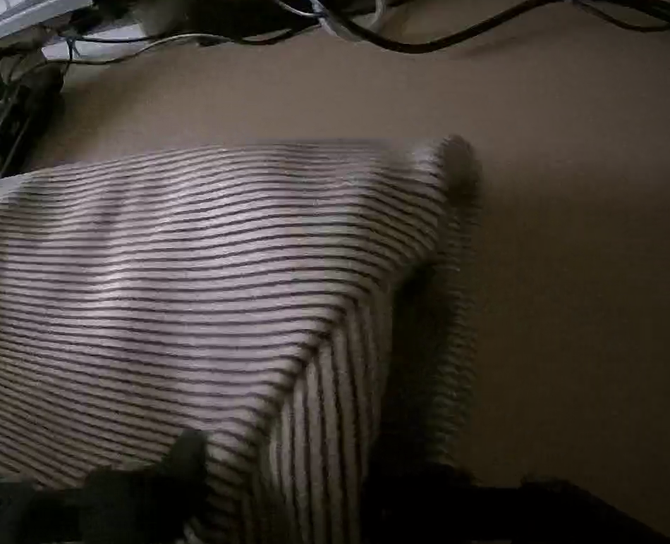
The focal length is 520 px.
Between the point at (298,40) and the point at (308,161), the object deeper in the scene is the point at (298,40).
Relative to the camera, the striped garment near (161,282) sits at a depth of 16 centimetres.
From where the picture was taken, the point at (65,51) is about 47 centimetres away.
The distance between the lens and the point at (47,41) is 49 centimetres.
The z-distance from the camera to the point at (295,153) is 18 centimetres.
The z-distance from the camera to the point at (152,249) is 17 centimetres.
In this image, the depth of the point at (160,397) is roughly 14 centimetres.
